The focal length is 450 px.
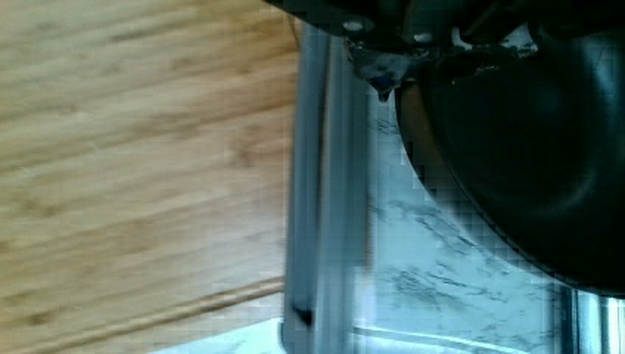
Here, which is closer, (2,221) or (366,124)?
(366,124)

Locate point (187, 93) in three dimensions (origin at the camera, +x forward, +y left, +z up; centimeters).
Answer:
(31.0, 9.0, 5.4)

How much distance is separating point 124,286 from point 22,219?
0.081 meters

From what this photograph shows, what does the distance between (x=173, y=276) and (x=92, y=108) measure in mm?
126

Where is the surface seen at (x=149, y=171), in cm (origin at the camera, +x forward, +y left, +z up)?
(30.0, 11.2, 0.0)

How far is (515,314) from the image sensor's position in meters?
0.300

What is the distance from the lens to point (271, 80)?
312 millimetres

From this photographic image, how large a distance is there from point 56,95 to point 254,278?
183mm

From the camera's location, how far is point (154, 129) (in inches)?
12.03

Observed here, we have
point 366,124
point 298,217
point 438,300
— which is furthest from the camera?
point 438,300

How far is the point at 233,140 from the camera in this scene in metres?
0.304

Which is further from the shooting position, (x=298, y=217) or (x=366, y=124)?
(x=298, y=217)

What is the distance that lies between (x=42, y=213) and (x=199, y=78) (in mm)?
134

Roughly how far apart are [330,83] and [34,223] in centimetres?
21.1

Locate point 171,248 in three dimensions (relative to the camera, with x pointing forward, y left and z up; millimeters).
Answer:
(291, 94, -49)

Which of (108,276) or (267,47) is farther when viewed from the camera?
(267,47)

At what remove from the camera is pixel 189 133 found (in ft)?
1.000

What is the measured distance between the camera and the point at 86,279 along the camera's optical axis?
0.944ft

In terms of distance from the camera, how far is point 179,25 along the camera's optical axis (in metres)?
0.320

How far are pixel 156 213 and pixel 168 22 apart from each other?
5.26 inches

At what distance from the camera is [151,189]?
0.298 meters

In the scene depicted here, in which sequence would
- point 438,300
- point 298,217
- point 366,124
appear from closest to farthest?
1. point 366,124
2. point 298,217
3. point 438,300

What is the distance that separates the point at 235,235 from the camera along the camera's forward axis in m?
0.293
